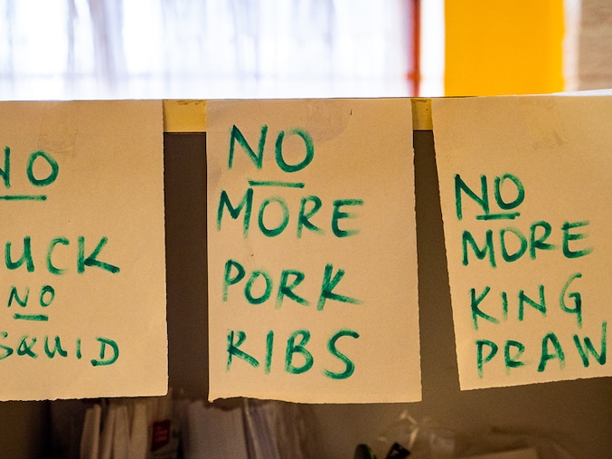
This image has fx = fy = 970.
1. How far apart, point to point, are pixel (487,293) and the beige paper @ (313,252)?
Approximately 126 millimeters.
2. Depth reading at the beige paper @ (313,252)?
678 millimeters.
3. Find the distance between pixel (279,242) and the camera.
Around 678 millimeters.
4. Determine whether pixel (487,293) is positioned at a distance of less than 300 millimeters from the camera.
No
